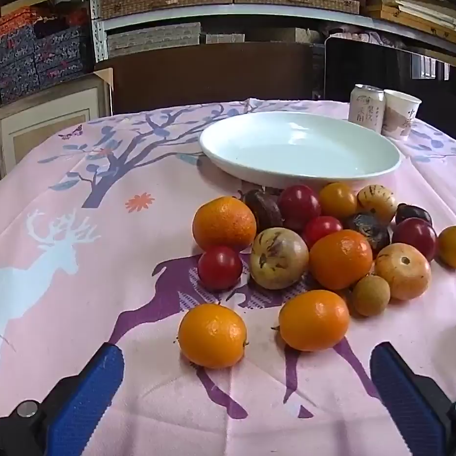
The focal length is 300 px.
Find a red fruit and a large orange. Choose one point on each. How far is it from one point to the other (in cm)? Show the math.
Red fruit: at (415, 232), depth ≈ 21.2 cm
Large orange: at (341, 259), depth ≈ 18.7 cm
Difference in the image plane ≈ 7.6 cm
Depth difference = 21.2 - 18.7 = 2.5 cm
Straight-line distance = √(difference in the image plane² + depth difference²) = √(7.6² + 2.5²) = 8.0 cm
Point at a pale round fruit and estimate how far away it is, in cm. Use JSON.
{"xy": [401, 265], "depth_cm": 19.0}
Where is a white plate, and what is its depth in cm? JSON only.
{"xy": [265, 148], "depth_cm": 39.6}
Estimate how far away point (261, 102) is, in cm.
61.9
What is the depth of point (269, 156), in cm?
37.6
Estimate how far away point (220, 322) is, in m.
0.152
